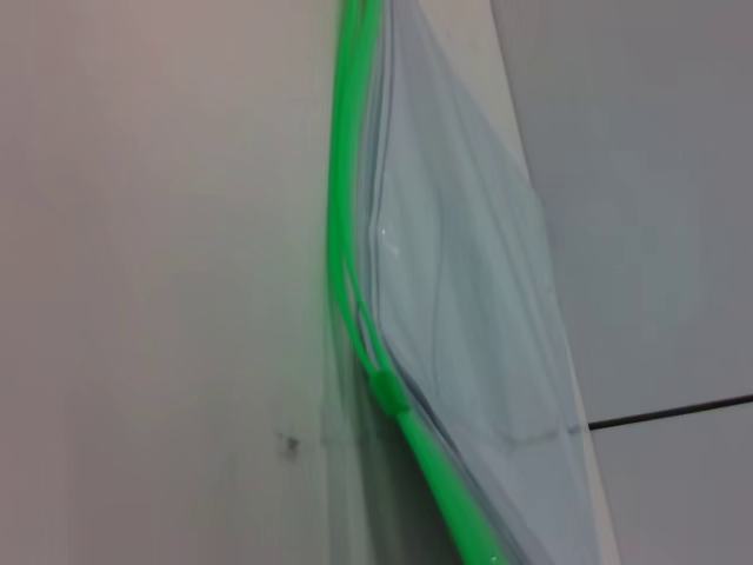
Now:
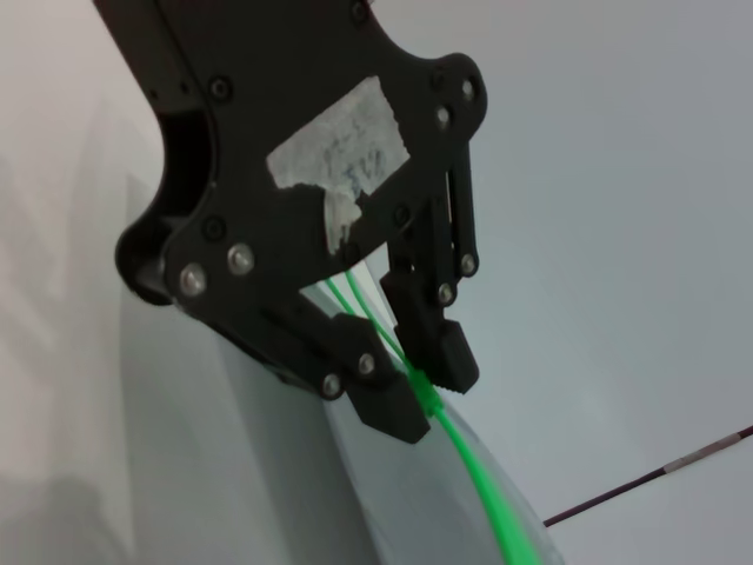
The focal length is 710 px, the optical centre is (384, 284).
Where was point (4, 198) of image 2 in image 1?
out of view
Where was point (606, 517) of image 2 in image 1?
[723, 421]
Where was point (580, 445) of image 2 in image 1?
[714, 342]
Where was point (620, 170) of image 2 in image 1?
out of view
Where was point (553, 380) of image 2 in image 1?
[701, 269]
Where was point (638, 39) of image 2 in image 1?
out of view
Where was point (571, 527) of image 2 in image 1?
[677, 424]
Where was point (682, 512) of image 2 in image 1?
out of view
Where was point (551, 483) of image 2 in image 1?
[666, 374]
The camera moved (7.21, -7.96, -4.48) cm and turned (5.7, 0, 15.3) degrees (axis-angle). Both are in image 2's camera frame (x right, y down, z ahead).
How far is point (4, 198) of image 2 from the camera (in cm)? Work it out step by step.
In image 1: out of view, so can't triangulate
Depth by eye ≈ 29.3 cm
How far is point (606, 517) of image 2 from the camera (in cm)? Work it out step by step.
In image 1: (723, 421)
Lens distortion: small
Corrected for the turn = (723, 421) rotated by (-5.7, 0, -15.3) degrees = (763, 398)
Disparity in x = 763 - 606 = 157 px
Pixels from centre = 763 - 384 = 379 px
Depth = (focal length * move right - pixels from centre * move ahead) / disparity = (710 * 7.21 - 379 * (-4.48)) / 157 = (5119.1 - (-1697.92)) / 157 = 6817.02 / 157 = 43.4 cm
